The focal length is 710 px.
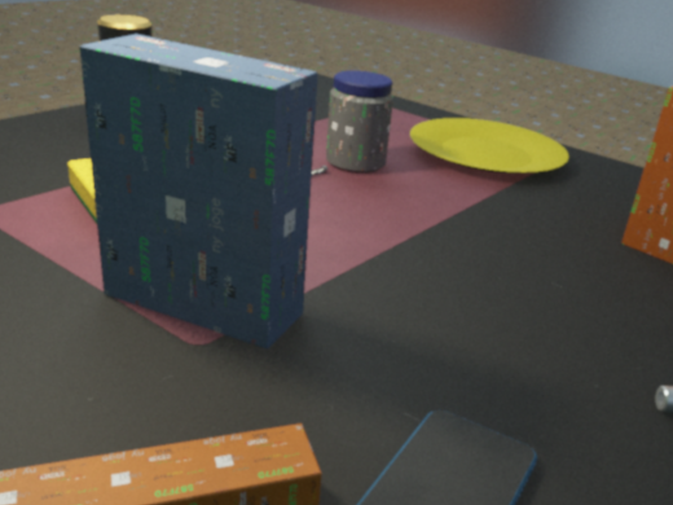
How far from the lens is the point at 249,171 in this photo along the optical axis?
0.475 meters

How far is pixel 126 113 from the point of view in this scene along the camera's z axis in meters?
0.500

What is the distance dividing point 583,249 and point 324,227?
0.889 feet

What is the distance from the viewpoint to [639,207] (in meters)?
0.726

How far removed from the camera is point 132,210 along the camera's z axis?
0.533m

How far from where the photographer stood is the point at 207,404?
47.2 centimetres

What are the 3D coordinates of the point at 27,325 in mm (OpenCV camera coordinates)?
(-227, 54, 538)

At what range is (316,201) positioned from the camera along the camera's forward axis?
785 mm

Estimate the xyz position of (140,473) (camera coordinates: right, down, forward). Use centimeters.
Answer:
(-10.0, 11.3, 36.7)

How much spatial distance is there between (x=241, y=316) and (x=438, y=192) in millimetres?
382

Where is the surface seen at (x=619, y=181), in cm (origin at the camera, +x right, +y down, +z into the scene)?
(37.4, -9.3, 92.6)

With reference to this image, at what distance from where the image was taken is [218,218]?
502mm

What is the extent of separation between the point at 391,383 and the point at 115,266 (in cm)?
23.3

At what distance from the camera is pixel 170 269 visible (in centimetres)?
54.1

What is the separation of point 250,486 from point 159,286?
9.03 inches

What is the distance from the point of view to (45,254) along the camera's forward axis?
63.5 centimetres
